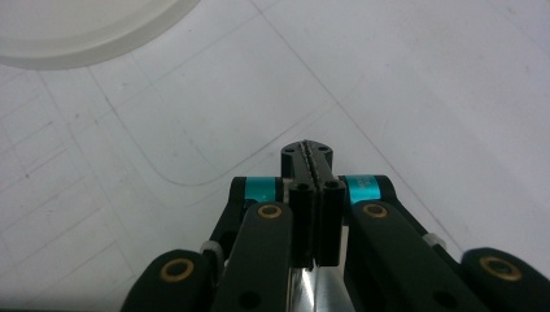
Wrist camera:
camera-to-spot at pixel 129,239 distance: 13.6 cm.
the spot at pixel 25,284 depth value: 13.4 cm.
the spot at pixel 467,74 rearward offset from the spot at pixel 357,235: 8.0 cm.
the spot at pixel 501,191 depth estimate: 13.2 cm.
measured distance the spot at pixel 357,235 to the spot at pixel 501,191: 10.9 cm.
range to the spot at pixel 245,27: 16.0 cm.
